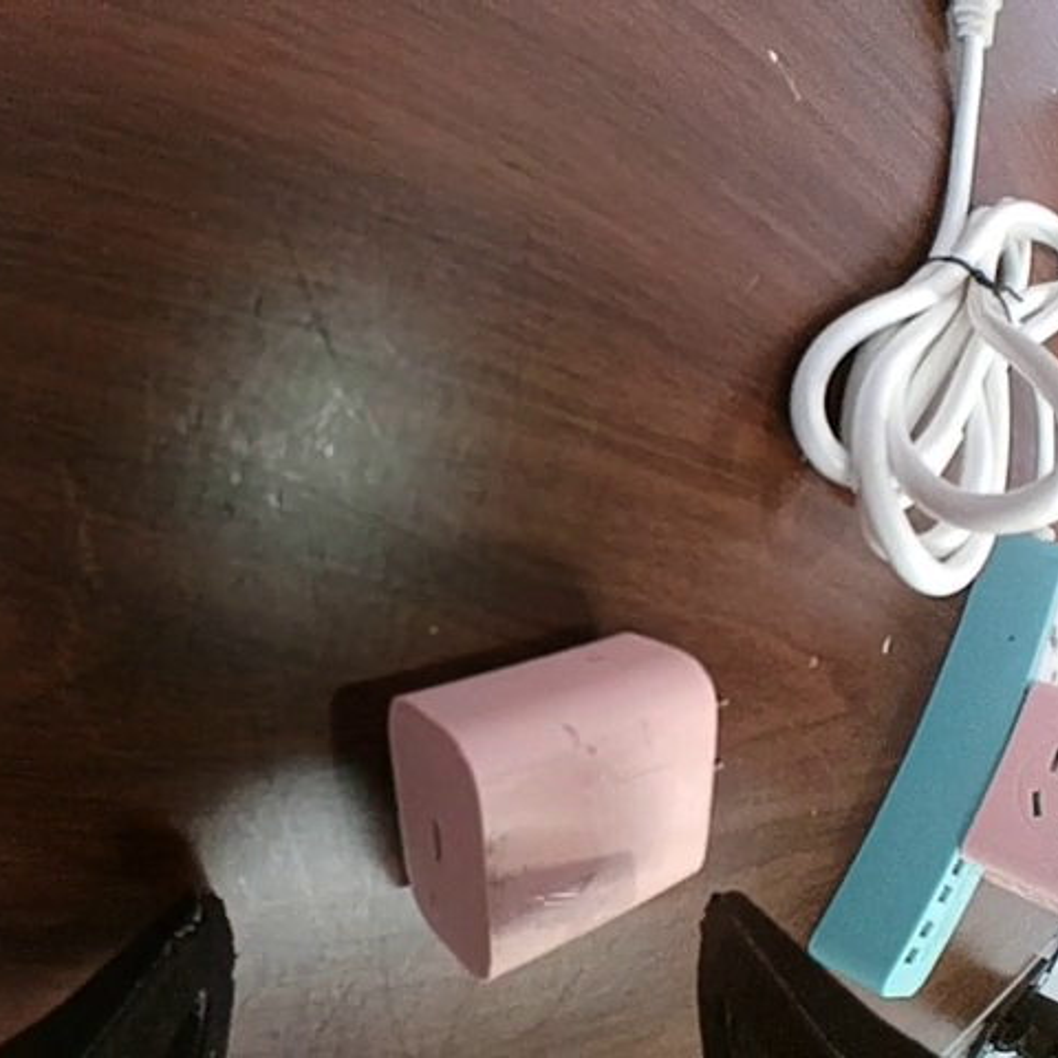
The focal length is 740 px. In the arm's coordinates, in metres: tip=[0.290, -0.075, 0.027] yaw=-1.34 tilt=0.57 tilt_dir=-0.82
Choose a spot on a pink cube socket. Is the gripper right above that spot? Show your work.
Pink cube socket: at (554, 776)
Going straight down, the gripper lands at: (465, 936)
Gap right in the picture ≈ 0.011 m
Gap up in the picture ≈ 0.025 m
Picture right, in the arm's axes = (cos(yaw), sin(yaw)) = (cos(-1.34), sin(-1.34)) = (0.229, -0.973)
Picture up, in the arm's axes = (-sin(yaw), cos(yaw)) = (0.973, 0.229)
Move = gap right × picture right + gap up × picture up = 0.011 × (0.229, -0.973) + 0.025 × (0.973, 0.229) = (0.027, -0.005) m
Goal = tip + move = (0.290, -0.075) + (0.027, -0.005) = (0.317, -0.080) m
Distance to move = √(0.027² + (-0.005)²) = 0.027 m
Lined up (within 0.02 m)? 0.027 ≥ 0.02, so no
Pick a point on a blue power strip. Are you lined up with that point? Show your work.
Blue power strip: at (887, 926)
Going straight down, the gripper lands at: (465, 936)
Gap right in the picture ≈ 0.149 m
Gap up in the picture ≈ -0.072 m
Picture right, in the arm's axes = (cos(yaw), sin(yaw)) = (cos(-1.34), sin(-1.34)) = (0.229, -0.973)
Picture up, in the arm's axes = (-sin(yaw), cos(yaw)) = (0.973, 0.229)
Move = gap right × picture right + gap up × picture up = 0.149 × (0.229, -0.973) + (-0.072) × (0.973, 0.229) = (-0.036, -0.161) m
Goal = tip + move = (0.290, -0.075) + (-0.036, -0.161) = (0.254, -0.236) m
Distance to move = √((-0.036)² + (-0.161)²) = 0.165 m
Lined up (within 0.02 m)? 0.165 ≥ 0.02, so no
